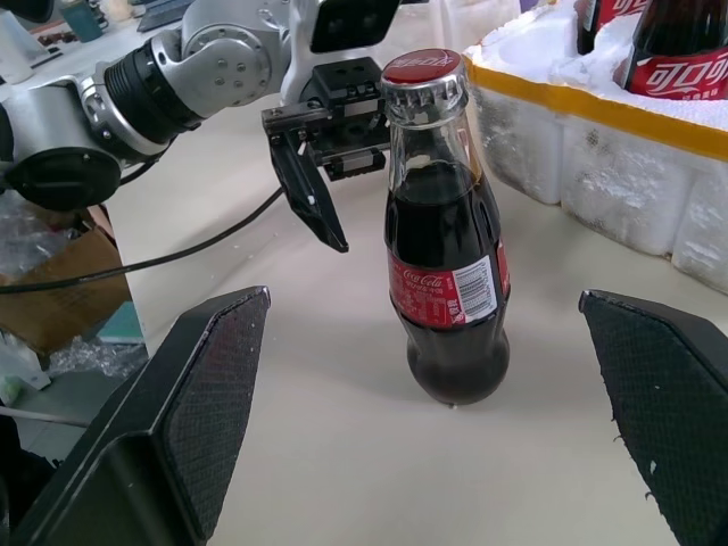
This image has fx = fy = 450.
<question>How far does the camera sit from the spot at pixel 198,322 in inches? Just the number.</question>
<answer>3.0</answer>
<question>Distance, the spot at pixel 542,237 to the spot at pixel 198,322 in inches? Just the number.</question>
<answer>11.5</answer>
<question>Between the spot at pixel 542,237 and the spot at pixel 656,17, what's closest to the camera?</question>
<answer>spot at pixel 656,17</answer>
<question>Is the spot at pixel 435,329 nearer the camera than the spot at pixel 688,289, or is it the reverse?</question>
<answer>spot at pixel 435,329</answer>
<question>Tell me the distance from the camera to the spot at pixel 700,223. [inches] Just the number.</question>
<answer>9.3</answer>
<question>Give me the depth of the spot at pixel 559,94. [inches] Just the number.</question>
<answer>10.4</answer>
